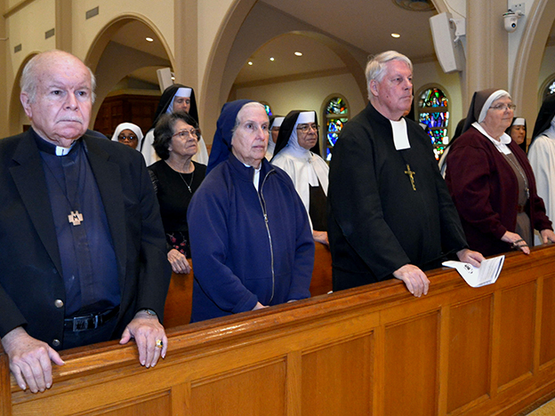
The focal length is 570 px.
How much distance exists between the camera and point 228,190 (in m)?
2.24

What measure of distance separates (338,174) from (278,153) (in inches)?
75.2

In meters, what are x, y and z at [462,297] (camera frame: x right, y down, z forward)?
(0.82, 0.39, 2.53)

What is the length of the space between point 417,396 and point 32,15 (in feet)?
47.8

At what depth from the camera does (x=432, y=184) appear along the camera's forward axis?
8.61 ft

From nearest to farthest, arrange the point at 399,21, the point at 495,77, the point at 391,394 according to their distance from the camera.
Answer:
the point at 391,394 < the point at 495,77 < the point at 399,21

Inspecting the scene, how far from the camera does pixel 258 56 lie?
15003 millimetres

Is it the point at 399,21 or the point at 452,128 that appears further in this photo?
the point at 452,128

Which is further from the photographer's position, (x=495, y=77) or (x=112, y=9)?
(x=112, y=9)

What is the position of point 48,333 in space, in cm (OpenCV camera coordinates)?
(-61, 34, 153)

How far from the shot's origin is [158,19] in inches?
397

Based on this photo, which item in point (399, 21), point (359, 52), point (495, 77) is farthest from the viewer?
point (359, 52)

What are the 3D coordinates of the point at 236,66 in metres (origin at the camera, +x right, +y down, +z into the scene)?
(-0.73, -2.49, 10.00)

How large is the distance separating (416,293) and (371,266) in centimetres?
22

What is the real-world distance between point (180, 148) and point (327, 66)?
12581 mm

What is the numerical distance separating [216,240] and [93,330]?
2.02 feet

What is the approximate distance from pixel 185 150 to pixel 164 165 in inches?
6.0

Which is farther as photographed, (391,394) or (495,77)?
(495,77)

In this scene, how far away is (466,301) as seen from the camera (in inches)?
101

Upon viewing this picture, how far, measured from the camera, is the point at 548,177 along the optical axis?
406cm

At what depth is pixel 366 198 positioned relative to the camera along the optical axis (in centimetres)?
239

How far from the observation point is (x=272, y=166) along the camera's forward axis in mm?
2385

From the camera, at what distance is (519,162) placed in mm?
3430
